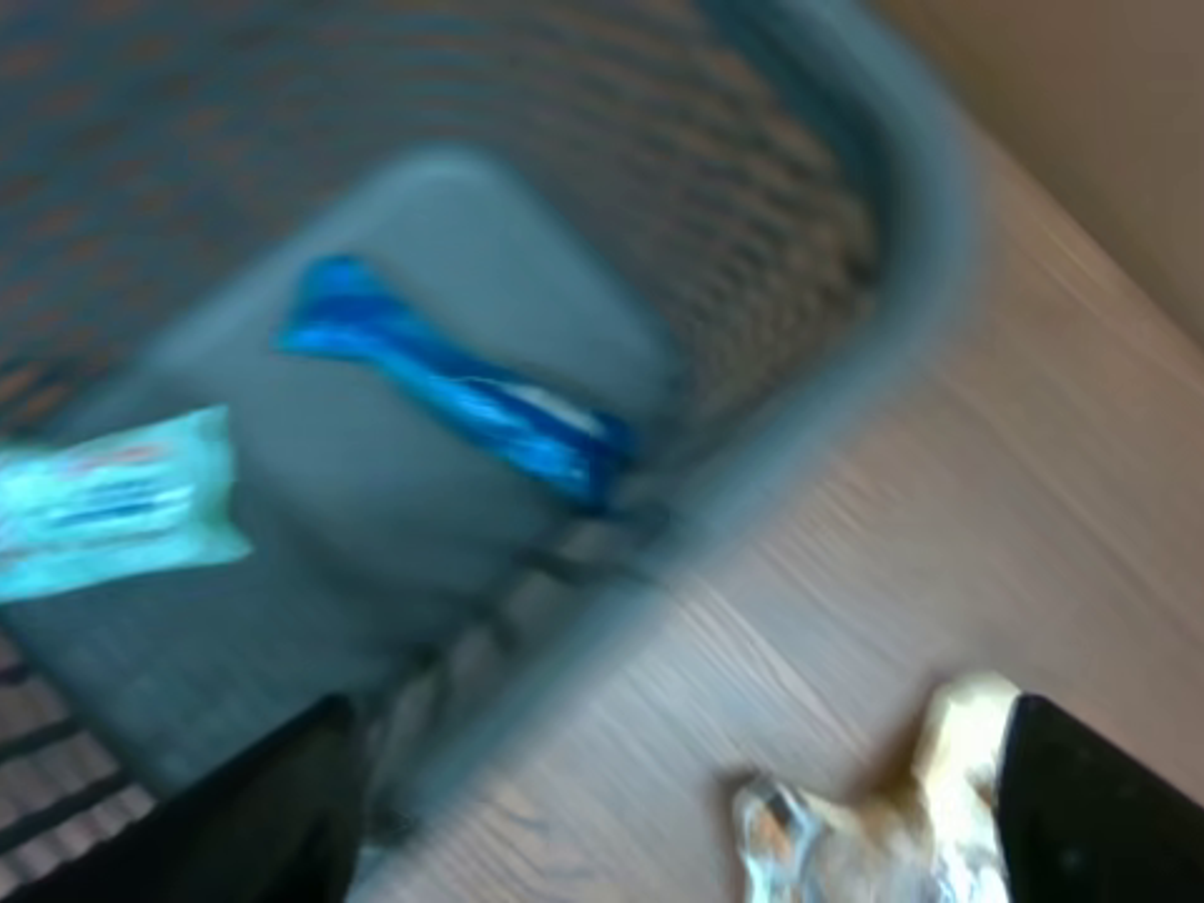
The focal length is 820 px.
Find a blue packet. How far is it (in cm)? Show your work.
Position in the image: (560, 440)
Edges: (300, 293), (624, 464)
Size in pixels = √((624 - 300)² + (464 - 293)²) = 366 px
Actual size ≈ 20.1 cm
Depth = focal length · actual size / size in pixels = 820 · 20.1 / 366 = 45.0 cm
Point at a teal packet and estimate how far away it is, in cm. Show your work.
Position in the image: (48, 517)
Edges: (64, 451), (87, 584)
Size in pixels = √((87 - 64)² + (584 - 451)²) = 135 px
Actual size ≈ 6.7 cm
Depth = focal length · actual size / size in pixels = 820 · 6.7 / 135 = 40.7 cm
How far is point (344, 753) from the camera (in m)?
0.089
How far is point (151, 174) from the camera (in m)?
0.355
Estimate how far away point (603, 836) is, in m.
0.466
